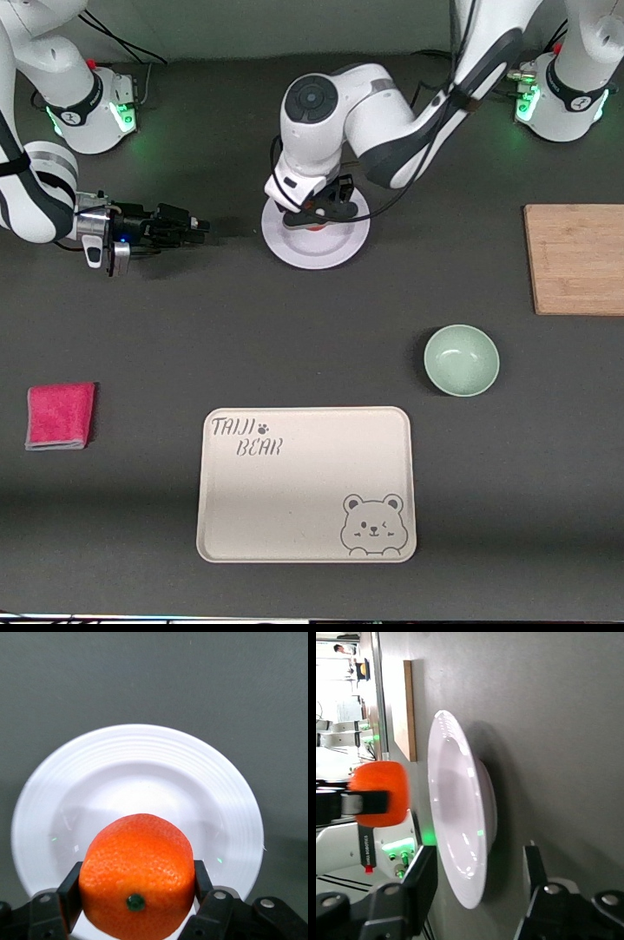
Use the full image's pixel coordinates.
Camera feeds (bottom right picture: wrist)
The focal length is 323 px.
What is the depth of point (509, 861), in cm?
31.0
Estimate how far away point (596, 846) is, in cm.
19.0
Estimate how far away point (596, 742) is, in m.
0.18
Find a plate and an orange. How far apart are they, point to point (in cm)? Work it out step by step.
Plate: pixel (461, 812), depth: about 40.1 cm
Orange: pixel (381, 773), depth: about 37.3 cm
Gap in the image plane: about 10.4 cm
Depth gap = 40.1 - 37.3 = 2.8 cm
Total distance = sqrt(gap in the image plane^2 + depth gap^2) = sqrt(10.4^2 + 2.8^2) = 10.8 cm
